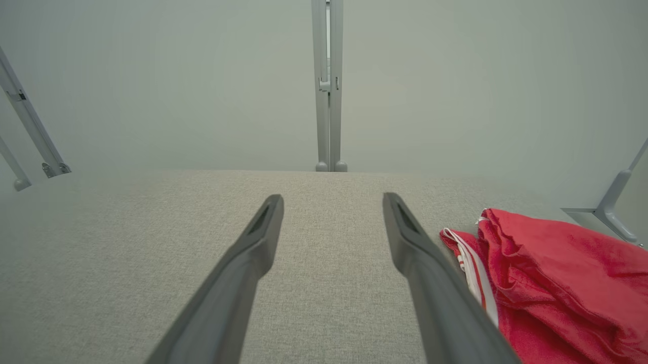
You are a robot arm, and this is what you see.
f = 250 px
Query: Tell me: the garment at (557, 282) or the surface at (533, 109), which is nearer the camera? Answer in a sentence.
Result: That would be the garment at (557, 282).
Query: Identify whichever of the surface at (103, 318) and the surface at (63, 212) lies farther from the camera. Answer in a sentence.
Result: The surface at (63, 212) is the farther one.
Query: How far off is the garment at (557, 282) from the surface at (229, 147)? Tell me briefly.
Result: Straight line: 834 millimetres.
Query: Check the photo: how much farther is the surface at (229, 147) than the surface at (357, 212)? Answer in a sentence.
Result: It's 452 millimetres farther away.
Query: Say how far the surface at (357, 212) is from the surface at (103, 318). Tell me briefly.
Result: approx 317 millimetres
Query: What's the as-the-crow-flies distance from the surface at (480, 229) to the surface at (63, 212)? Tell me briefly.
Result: roughly 622 millimetres
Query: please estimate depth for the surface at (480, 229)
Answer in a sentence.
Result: That's 284 millimetres.
